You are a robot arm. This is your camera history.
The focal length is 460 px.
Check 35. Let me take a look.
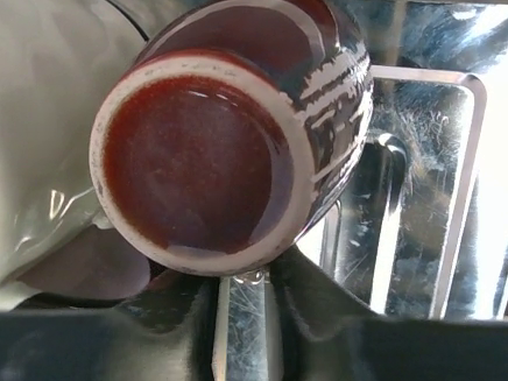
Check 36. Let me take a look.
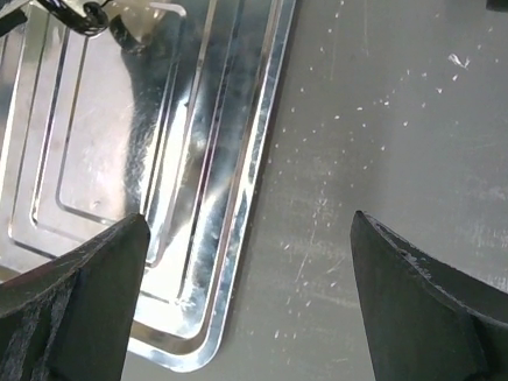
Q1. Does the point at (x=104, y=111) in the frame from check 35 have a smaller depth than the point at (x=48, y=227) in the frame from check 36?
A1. Yes.

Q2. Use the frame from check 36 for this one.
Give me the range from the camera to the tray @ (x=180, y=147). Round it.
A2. Approx. 34 cm.

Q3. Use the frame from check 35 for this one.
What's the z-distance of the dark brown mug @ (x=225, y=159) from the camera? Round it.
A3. Approx. 8 cm.

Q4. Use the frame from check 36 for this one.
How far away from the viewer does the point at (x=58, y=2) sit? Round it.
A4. Approx. 30 cm.

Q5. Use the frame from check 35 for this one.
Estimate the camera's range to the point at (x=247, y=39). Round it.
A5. Approx. 8 cm.

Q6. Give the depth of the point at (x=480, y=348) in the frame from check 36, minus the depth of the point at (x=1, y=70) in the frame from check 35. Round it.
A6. -3 cm.

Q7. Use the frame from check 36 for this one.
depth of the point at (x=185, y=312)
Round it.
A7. Approx. 35 cm.

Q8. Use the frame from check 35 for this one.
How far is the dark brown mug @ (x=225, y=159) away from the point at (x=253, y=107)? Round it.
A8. Approx. 1 cm.

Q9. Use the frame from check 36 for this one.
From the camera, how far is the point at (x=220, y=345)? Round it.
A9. Approx. 34 cm.

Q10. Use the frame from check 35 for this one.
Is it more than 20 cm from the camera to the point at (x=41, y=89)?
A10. No.

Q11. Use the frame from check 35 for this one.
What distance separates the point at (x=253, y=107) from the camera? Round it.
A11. Approx. 7 cm.

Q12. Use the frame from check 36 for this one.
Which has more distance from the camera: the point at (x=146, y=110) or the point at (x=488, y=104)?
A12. The point at (x=146, y=110).

